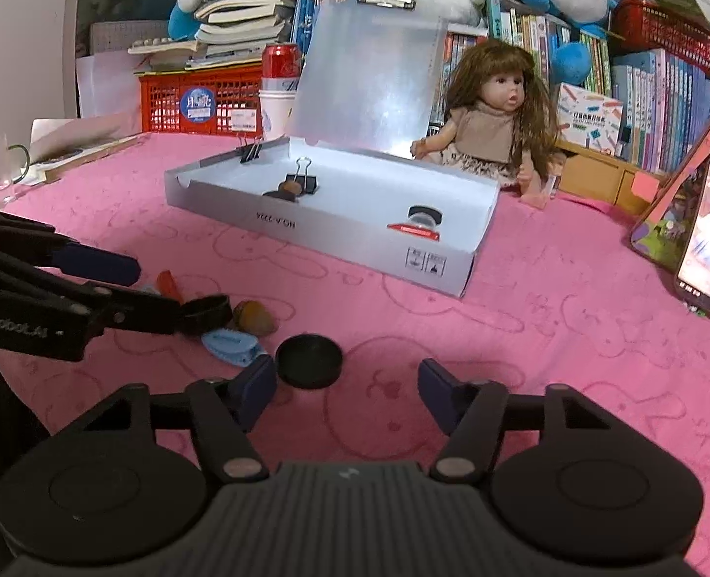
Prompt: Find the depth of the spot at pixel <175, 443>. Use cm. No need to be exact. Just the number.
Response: 12

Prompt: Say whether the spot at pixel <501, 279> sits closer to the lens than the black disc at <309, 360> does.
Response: No.

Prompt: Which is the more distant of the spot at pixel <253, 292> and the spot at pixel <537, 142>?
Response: spot at pixel <537, 142>

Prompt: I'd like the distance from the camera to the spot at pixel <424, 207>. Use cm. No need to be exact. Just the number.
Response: 36

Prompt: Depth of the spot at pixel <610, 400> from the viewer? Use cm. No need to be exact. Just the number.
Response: 17

